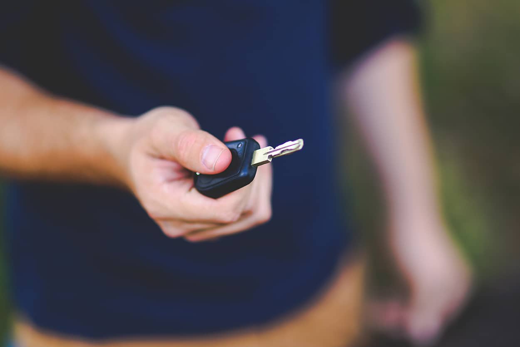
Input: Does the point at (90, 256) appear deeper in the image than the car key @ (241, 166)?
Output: Yep
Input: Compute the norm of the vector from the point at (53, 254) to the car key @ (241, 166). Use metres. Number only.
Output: 0.298
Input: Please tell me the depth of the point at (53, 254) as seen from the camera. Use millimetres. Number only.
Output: 606
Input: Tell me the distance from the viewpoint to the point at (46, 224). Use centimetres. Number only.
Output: 60.3
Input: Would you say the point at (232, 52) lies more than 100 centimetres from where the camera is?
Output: Nope
